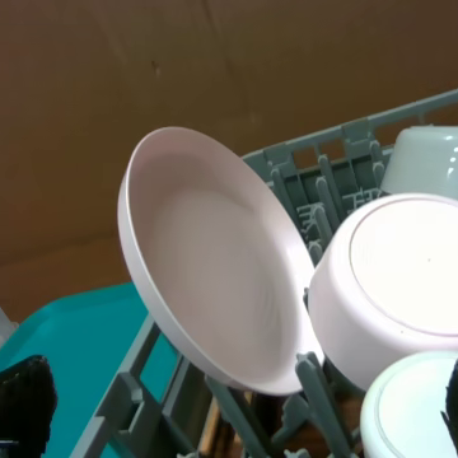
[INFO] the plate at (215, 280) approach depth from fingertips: 15.1 cm
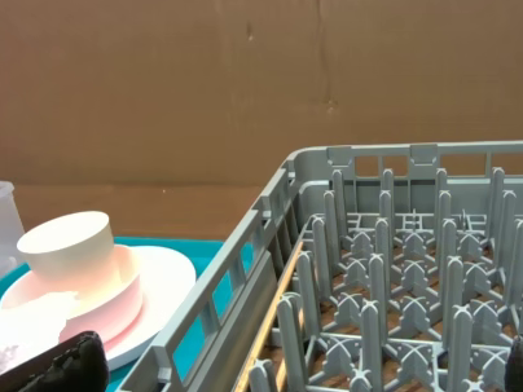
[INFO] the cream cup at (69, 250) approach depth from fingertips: 22.9 cm
